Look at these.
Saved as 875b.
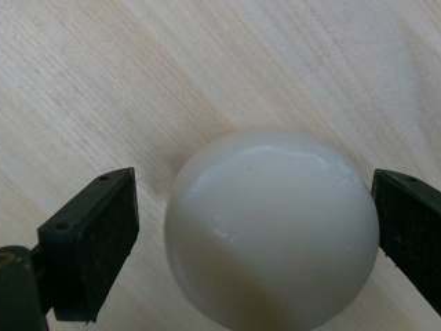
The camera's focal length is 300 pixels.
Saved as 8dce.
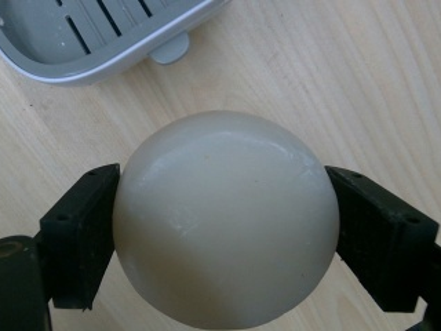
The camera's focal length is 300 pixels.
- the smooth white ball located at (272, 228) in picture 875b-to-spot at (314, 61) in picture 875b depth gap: 35 millimetres
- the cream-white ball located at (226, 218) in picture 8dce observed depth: 76 millimetres
